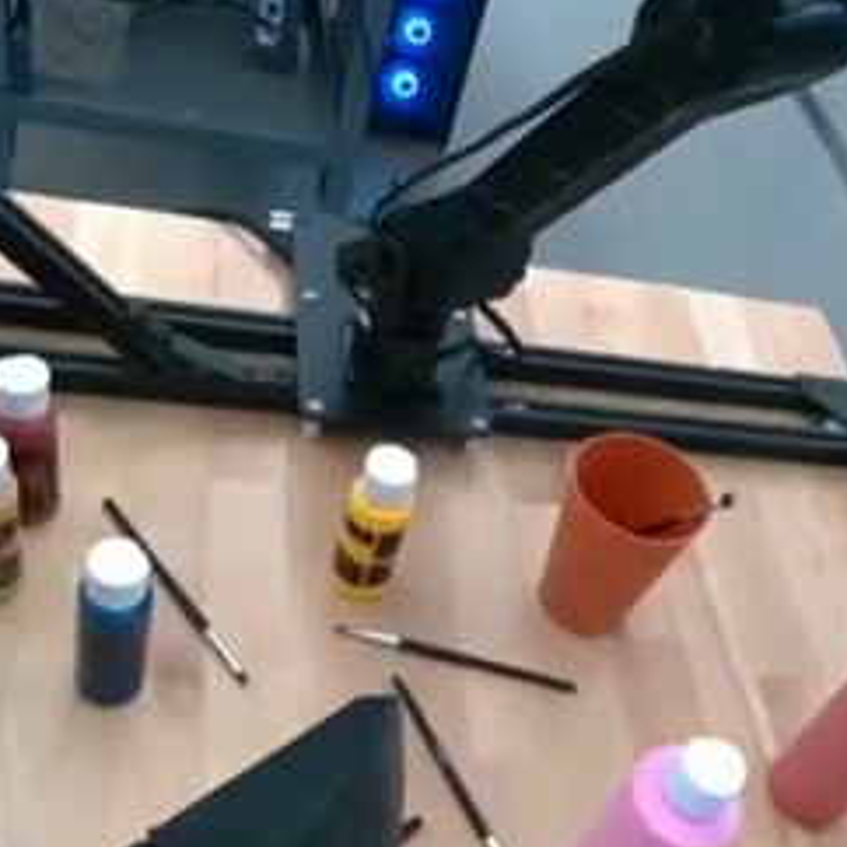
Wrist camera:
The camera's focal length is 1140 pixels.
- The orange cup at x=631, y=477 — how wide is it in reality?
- 2.7 in
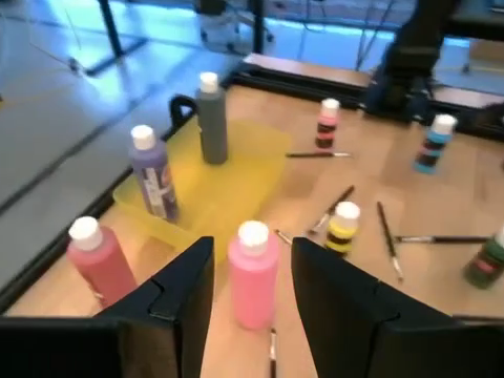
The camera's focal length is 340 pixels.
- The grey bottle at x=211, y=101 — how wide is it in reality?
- 1.7 in
